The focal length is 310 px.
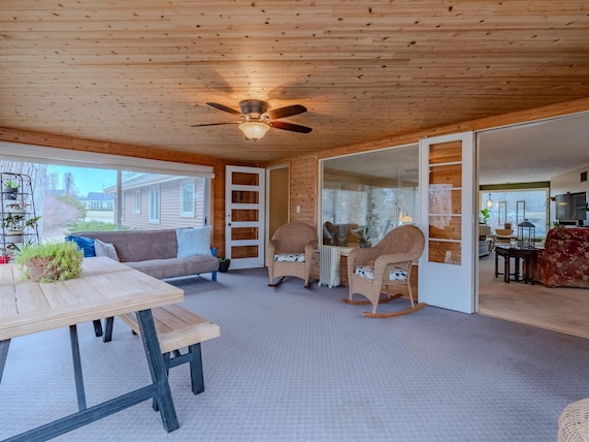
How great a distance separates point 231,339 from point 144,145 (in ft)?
12.3

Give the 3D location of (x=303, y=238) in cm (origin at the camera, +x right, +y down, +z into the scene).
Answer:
(16, 29, 520)

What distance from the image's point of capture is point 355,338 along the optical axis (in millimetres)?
2842

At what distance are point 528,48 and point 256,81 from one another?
199cm

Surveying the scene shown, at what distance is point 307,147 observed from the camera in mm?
5112

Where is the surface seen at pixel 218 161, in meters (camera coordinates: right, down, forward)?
(-1.52, -1.18, 6.19)

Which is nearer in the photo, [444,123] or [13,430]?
[13,430]

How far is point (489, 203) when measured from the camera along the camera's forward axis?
10.7m

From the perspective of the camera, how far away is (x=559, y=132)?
14.4 feet

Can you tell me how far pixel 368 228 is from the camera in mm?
5060

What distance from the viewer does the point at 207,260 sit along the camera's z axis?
498 centimetres

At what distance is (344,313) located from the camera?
3.56m

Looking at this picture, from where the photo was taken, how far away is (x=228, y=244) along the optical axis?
6310mm

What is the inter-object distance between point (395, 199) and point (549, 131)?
7.71 ft

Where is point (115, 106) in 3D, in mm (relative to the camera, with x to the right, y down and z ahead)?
(-1902, -1210, 3333)

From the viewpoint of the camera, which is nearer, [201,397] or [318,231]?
[201,397]

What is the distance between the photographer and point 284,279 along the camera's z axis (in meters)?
5.35

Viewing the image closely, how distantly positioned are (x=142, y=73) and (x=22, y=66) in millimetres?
893

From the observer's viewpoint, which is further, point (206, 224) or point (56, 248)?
point (206, 224)

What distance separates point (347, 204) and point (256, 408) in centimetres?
404

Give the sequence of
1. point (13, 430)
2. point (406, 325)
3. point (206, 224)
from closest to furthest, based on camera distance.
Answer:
point (13, 430) → point (406, 325) → point (206, 224)

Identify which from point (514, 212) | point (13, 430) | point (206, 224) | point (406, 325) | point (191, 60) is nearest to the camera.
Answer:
point (13, 430)

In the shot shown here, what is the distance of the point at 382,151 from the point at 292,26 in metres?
3.13
